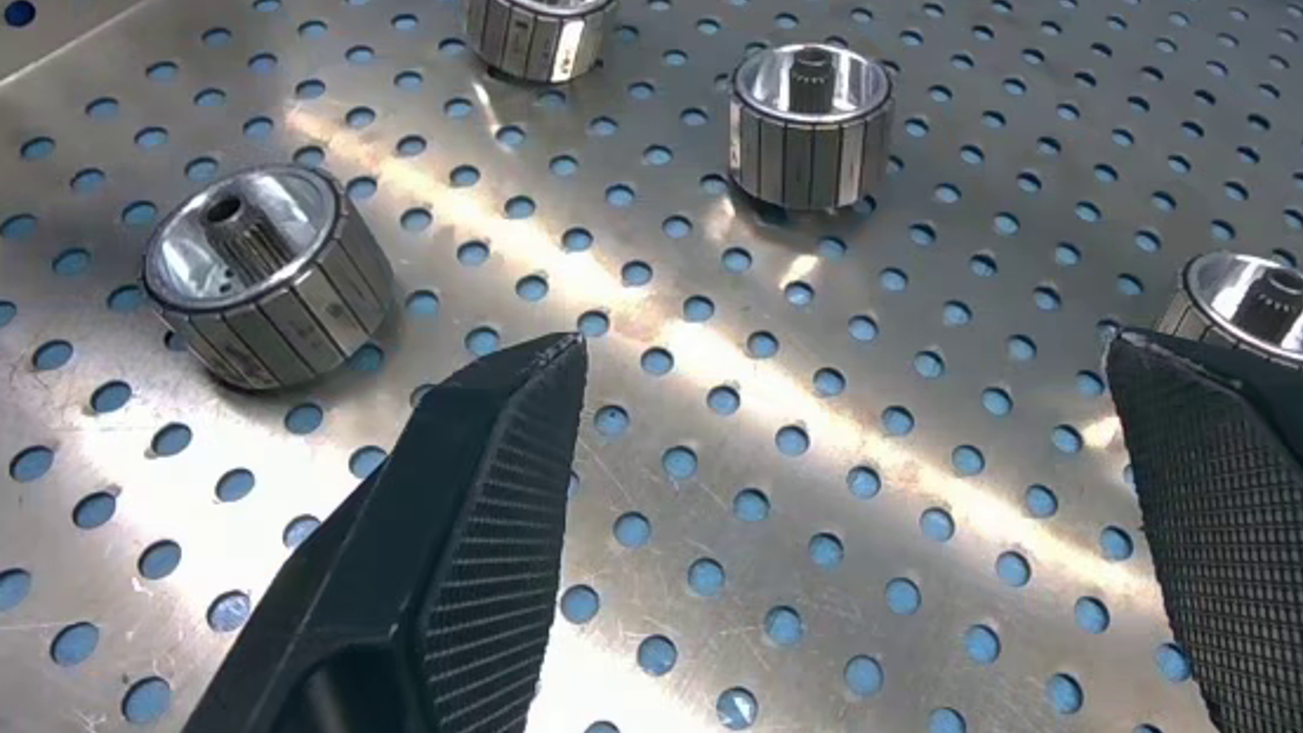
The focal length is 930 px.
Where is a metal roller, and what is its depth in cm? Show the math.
Pixel: (265, 269)
Endpoints: (208, 186), (329, 369)
Apparent size = sqrt((329 - 208)**2 + (369 - 186)**2) = 219 px
True size ~ 4.5 cm
Distance = focal length * true size / apparent size = 930 * 4.5 / 219 = 19.1 cm
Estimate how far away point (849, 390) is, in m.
0.21
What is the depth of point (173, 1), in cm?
25.1
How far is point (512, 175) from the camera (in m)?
0.23
